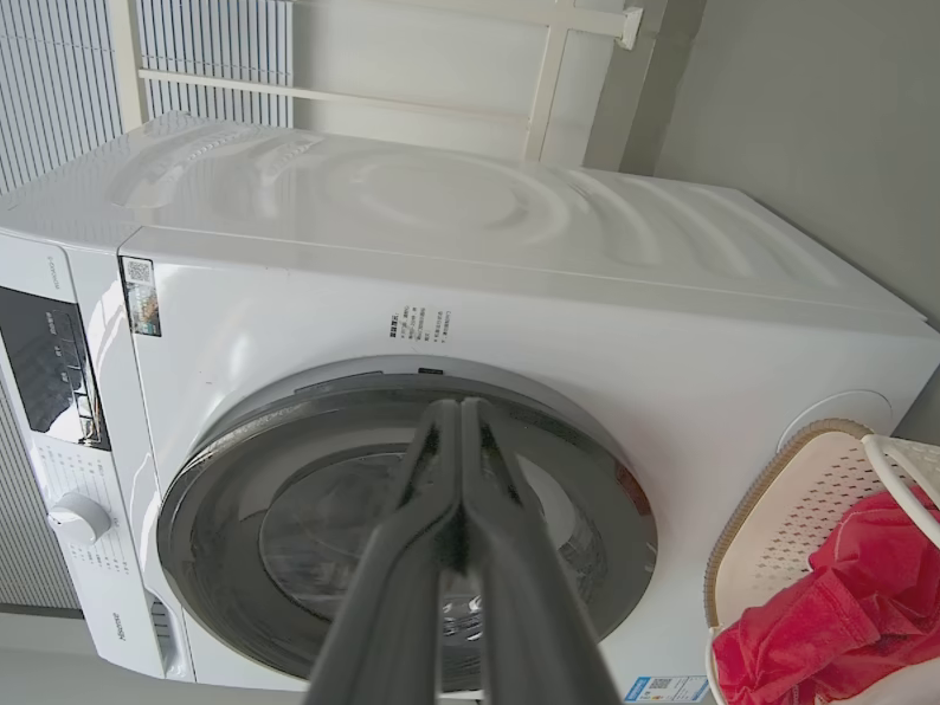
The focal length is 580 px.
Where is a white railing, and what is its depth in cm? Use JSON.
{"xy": [561, 14], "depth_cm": 109.8}
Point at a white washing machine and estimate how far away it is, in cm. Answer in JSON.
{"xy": [256, 286], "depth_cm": 43.9}
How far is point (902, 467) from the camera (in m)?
0.389
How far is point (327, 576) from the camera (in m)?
0.622
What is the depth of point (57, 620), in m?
2.082
